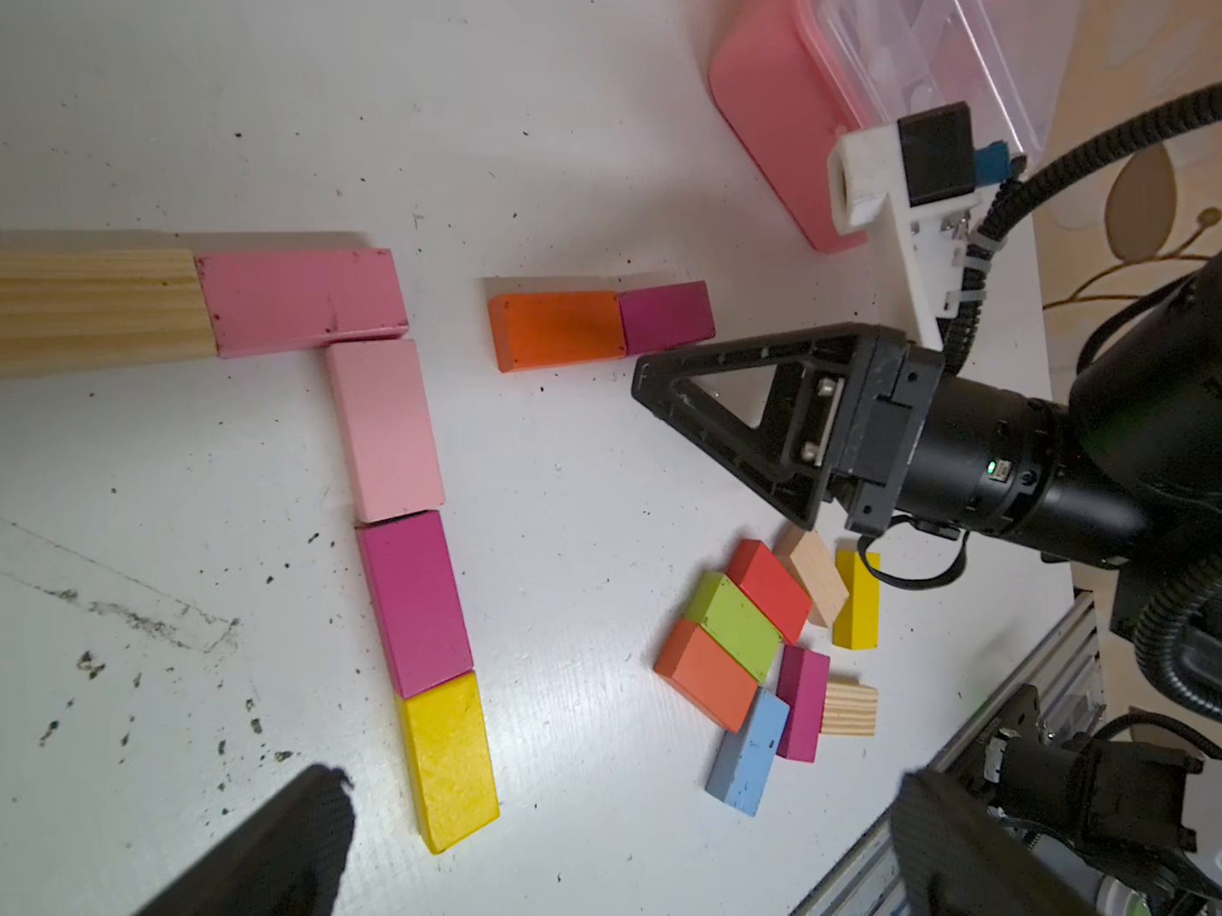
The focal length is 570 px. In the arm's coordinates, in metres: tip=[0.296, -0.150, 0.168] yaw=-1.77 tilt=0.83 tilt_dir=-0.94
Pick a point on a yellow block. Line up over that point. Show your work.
Yellow block: pixel (444, 724)
Spot straight below the gripper: (394, 657)
Error right in the image ≈ 0.019 m
Error up in the image ≈ -0.026 m
Image right, in the arm's axes = (cos(yaw), sin(yaw)) = (cos(-1.77), sin(-1.77)) = (-0.198, -0.980)
Image up, in the arm's axes = (-sin(yaw), cos(yaw)) = (0.980, -0.198)
Move = error right × image right + error up × image up = 0.019 × (-0.198, -0.980) + (-0.026) × (0.980, -0.198) = (-0.029, -0.013) m
Goal = tip + move = (0.296, -0.150) + (-0.029, -0.013) = (0.267, -0.163) m
Distance to move = √((-0.029)² + (-0.013)²) = 0.032 m
Lined up before moving (within 0.02 m)? 0.032 ≥ 0.02, so no
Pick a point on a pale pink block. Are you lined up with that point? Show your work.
Pale pink block: pixel (375, 374)
Spot straight below the gripper: (394, 657)
Error right in the image ≈ -0.011 m
Error up in the image ≈ 0.097 m
Image right, in the arm's axes = (cos(yaw), sin(yaw)) = (cos(-1.77), sin(-1.77)) = (-0.198, -0.980)
Image up, in the arm's axes = (-sin(yaw), cos(yaw)) = (0.980, -0.198)
Move = error right × image right + error up × image up = -0.011 × (-0.198, -0.980) + 0.097 × (0.980, -0.198) = (0.097, -0.008) m
Goal = tip + move = (0.296, -0.150) + (0.097, -0.008) = (0.393, -0.158) m
Distance to move = √(0.097² + (-0.008)²) = 0.097 m
Lined up (within 0.02 m)? 0.097 ≥ 0.02, so no
